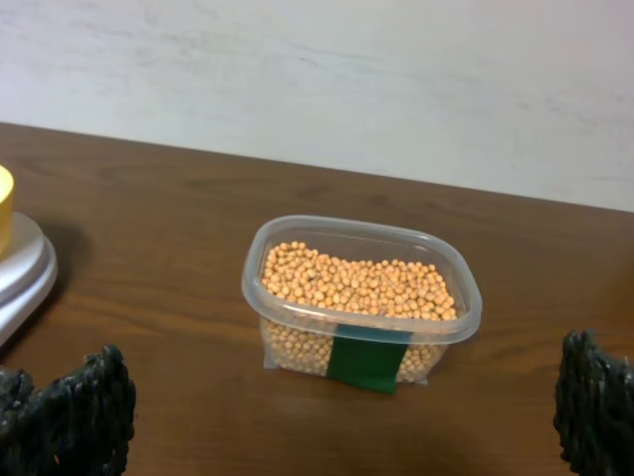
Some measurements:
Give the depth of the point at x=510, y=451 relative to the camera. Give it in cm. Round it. The point at x=510, y=451 sits about 27 cm away.
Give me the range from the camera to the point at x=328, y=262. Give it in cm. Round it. Estimated at 33 cm.
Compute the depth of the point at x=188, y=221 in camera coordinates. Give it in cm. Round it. Around 45 cm.
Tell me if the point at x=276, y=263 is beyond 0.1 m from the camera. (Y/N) Y
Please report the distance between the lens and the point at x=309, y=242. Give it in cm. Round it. Roughly 34 cm from the viewpoint.
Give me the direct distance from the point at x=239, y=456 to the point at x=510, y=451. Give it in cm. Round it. About 17 cm, straight-line.
